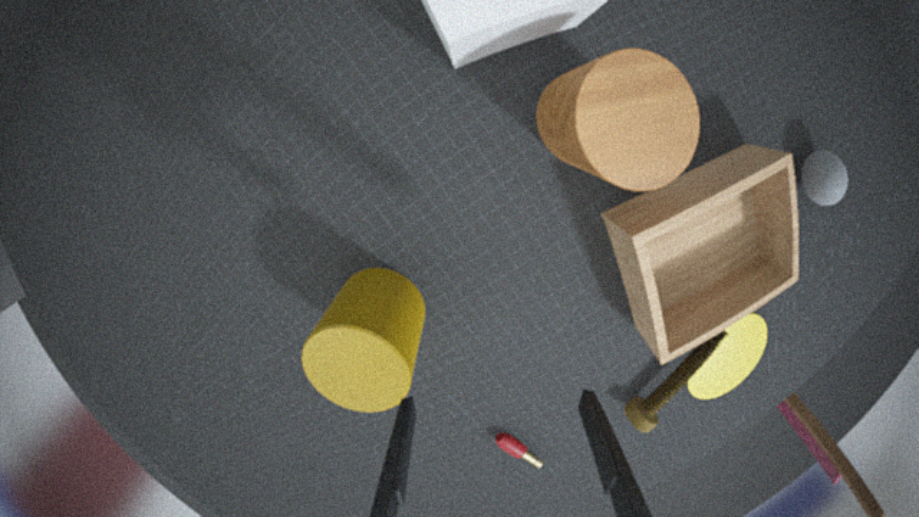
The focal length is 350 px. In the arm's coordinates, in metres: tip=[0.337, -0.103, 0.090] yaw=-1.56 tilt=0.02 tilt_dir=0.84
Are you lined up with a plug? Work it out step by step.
Plug: at (516, 448)
Going straight down, the gripper lands at: (487, 287)
Gap right in the image: about 0.024 m
Gap up in the image: about -0.139 m
Image right, in the arm's axes = (cos(yaw), sin(yaw)) = (cos(-1.56), sin(-1.56)) = (0.011, -1.000)
Image up, in the arm's axes = (-sin(yaw), cos(yaw)) = (1.000, 0.011)
Move = gap right * image right + gap up * image up = 0.024 * (0.011, -1.000) + (-0.139) * (1.000, 0.011) = (-0.139, -0.026) m
New position = tip + move = (0.337, -0.103) + (-0.139, -0.026) = (0.198, -0.129) m
Length of the move = sqrt((-0.139)^2 + (-0.026)^2) = 0.141 m
Lined up (within 0.02 m)? 0.141 >= 0.02, so no
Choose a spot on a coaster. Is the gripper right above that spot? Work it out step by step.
Coaster: at (731, 358)
Going straight down, the gripper lands at: (487, 287)
Gap right in the image: about 0.209 m
Gap up in the image: about -0.074 m
Image right, in the arm's axes = (cos(yaw), sin(yaw)) = (cos(-1.56), sin(-1.56)) = (0.011, -1.000)
Image up, in the arm's axes = (-sin(yaw), cos(yaw)) = (1.000, 0.011)
Move = gap right * image right + gap up * image up = 0.209 * (0.011, -1.000) + (-0.074) * (1.000, 0.011) = (-0.072, -0.210) m
New position = tip + move = (0.337, -0.103) + (-0.072, -0.210) = (0.265, -0.313) m
Length of the move = sqrt((-0.072)^2 + (-0.210)^2) = 0.222 m
Lined up (within 0.02 m)? 0.222 >= 0.02, so no
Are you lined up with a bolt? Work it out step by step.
Bolt: at (646, 408)
Going straight down, the gripper lands at: (487, 287)
Gap right in the image: about 0.123 m
Gap up in the image: about -0.099 m
Image right, in the arm's axes = (cos(yaw), sin(yaw)) = (cos(-1.56), sin(-1.56)) = (0.011, -1.000)
Image up, in the arm's axes = (-sin(yaw), cos(yaw)) = (1.000, 0.011)
Move = gap right * image right + gap up * image up = 0.123 * (0.011, -1.000) + (-0.099) * (1.000, 0.011) = (-0.098, -0.124) m
New position = tip + move = (0.337, -0.103) + (-0.098, -0.124) = (0.239, -0.227) m
Length of the move = sqrt((-0.098)^2 + (-0.124)^2) = 0.158 m
Lined up (within 0.02 m)? 0.158 >= 0.02, so no
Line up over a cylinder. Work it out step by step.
Cylinder: at (366, 342)
Going straight down, the gripper lands at: (487, 287)
Gap right in the image: about -0.055 m
Gap up in the image: about 0.007 m (as if seen from straight overhead; perspective puts the point's pixel below the landing spot)
Image right, in the arm's axes = (cos(yaw), sin(yaw)) = (cos(-1.56), sin(-1.56)) = (0.011, -1.000)
Image up, in the arm's axes = (-sin(yaw), cos(yaw)) = (1.000, 0.011)
Move = gap right * image right + gap up * image up = -0.055 * (0.011, -1.000) + 0.007 * (1.000, 0.011) = (0.006, 0.055) m
New position = tip + move = (0.337, -0.103) + (0.006, 0.055) = (0.343, -0.048) m
Length of the move = sqrt(0.006^2 + 0.055^2) = 0.055 m
Lined up before moving (within 0.02 m)? 0.055 >= 0.02, so no
